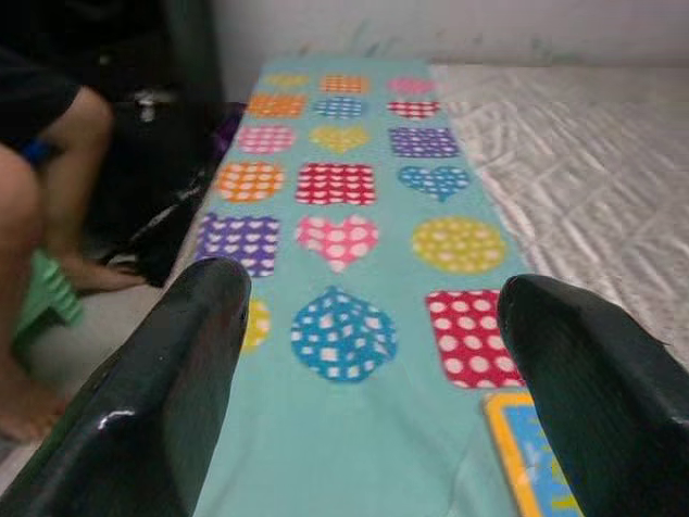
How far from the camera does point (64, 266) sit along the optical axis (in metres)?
1.015

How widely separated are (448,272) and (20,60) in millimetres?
871

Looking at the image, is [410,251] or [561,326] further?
[410,251]

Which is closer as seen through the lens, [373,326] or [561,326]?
[561,326]

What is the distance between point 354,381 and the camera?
0.450m

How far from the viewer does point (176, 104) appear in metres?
1.107

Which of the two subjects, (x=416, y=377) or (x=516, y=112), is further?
(x=516, y=112)

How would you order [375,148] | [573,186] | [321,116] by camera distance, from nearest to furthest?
1. [573,186]
2. [375,148]
3. [321,116]

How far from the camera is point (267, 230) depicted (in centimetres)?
66.8

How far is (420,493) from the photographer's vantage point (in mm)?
357

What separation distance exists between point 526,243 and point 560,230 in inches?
2.83

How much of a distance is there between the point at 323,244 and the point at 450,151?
1.298ft

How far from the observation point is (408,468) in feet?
1.226

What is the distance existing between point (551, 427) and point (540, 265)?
1.879ft

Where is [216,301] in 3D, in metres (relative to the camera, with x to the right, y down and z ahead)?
(-0.023, 0.008, 0.080)

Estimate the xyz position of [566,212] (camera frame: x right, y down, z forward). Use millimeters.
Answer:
(360, -75, 711)

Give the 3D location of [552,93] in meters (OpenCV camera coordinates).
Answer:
(0.556, -0.441, 1.171)

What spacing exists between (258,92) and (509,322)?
1.119 metres

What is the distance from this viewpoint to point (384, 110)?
1044mm

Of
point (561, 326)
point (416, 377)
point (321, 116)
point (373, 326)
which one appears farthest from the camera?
point (321, 116)

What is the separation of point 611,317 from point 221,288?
6.9 centimetres

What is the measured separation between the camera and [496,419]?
411 millimetres

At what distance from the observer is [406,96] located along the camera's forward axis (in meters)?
1.120
